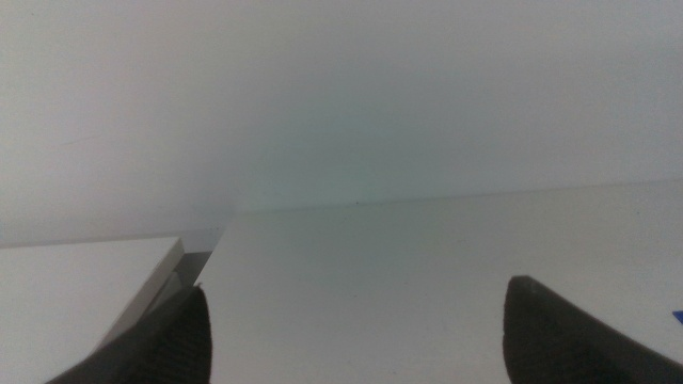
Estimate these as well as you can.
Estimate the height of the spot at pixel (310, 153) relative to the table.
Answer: It's 3.0 inches up.
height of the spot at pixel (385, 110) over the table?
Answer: It's 4.9 inches up.
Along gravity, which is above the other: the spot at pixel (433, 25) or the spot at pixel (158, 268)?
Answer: The spot at pixel (433, 25) is higher.
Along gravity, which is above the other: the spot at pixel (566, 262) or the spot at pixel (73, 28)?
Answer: The spot at pixel (73, 28) is higher.
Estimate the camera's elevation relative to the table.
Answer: It's 10.6 inches up.
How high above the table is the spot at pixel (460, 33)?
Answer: It's 8.3 inches up.
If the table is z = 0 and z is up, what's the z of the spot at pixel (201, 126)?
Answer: It's 5.0 inches up.
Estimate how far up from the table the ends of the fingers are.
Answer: The drop is 7.7 inches.
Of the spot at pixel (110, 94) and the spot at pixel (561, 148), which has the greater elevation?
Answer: It's the spot at pixel (110, 94).
